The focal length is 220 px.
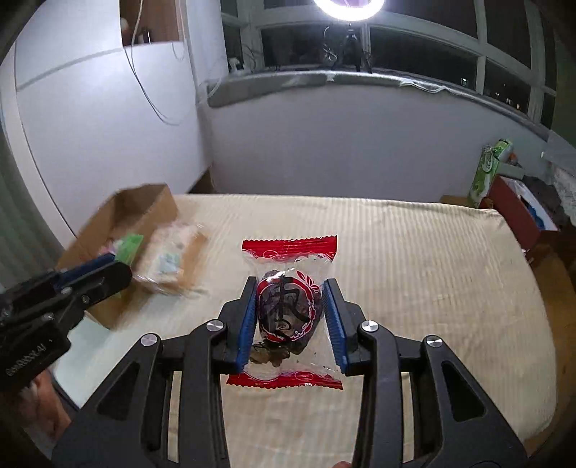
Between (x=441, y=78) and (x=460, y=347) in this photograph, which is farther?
(x=441, y=78)

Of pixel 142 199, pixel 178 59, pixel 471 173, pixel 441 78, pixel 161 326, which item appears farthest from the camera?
pixel 441 78

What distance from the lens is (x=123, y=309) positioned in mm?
227

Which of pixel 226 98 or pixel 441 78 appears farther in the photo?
pixel 441 78

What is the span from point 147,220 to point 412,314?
36.2cm

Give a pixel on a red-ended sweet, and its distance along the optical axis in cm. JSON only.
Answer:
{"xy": [290, 313], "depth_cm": 9.5}

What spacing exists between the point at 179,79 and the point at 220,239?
23.66 inches

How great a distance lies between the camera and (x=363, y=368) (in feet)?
0.21

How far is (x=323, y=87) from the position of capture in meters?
0.59

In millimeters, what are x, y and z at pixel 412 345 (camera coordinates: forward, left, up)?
(65, -46, -44)

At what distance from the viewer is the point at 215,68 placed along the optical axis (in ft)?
2.34

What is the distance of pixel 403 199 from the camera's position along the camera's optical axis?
0.82 meters

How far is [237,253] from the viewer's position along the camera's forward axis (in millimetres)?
295

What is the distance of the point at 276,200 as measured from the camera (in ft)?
1.23

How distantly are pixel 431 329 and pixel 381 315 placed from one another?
6.3cm

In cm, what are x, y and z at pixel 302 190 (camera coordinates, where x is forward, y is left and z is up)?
(87.4, -5.3, 14.6)

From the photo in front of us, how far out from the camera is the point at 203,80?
0.66m

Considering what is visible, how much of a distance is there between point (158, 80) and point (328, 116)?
1.800ft
